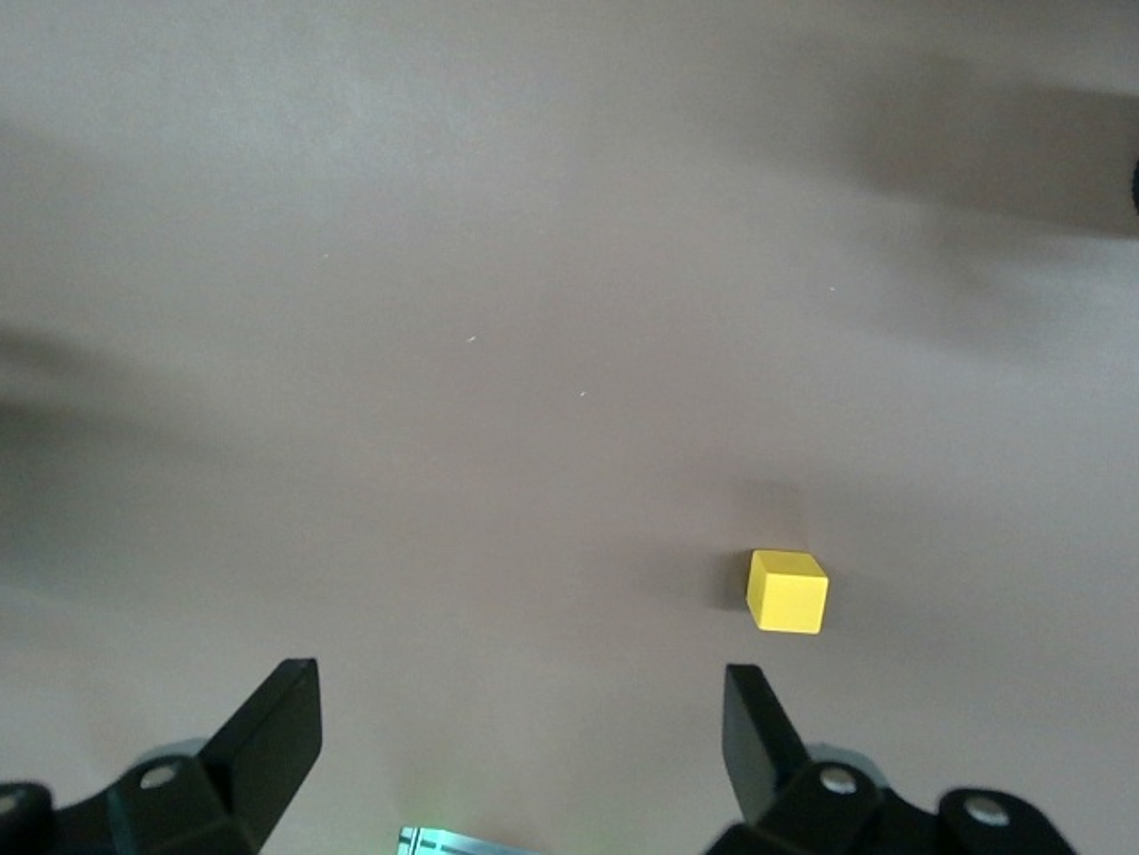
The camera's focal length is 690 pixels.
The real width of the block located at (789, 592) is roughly 6.4 centimetres.
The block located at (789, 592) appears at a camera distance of 54.7 centimetres.
